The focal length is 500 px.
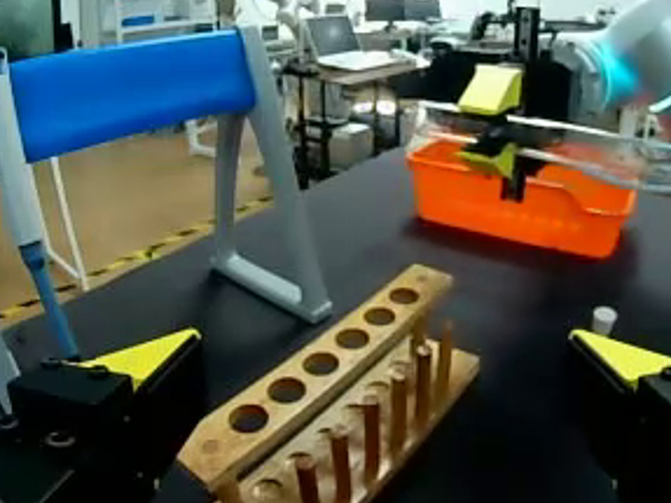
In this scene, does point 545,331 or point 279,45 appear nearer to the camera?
point 545,331

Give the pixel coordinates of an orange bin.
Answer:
[529, 207]

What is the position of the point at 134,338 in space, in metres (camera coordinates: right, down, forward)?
(-0.196, 0.090, 0.456)

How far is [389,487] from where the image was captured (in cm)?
30.7

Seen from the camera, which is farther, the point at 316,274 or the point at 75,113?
the point at 316,274

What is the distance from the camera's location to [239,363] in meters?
0.428

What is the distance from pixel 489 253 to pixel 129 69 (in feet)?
1.447

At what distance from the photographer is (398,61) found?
229.4cm

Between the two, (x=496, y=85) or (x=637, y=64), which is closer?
(x=496, y=85)

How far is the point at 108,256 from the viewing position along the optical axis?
2222 mm

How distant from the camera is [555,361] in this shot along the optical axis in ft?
1.308

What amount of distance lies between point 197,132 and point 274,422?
12.220 ft

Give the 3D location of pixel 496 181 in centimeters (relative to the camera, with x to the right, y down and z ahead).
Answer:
(19.2, -8.0, 56.5)

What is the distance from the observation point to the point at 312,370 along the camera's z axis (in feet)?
1.010

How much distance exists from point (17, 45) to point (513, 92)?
19.866 ft

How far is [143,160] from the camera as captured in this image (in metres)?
3.499

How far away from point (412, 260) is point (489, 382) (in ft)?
0.705

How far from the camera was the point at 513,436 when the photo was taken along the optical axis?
0.332m
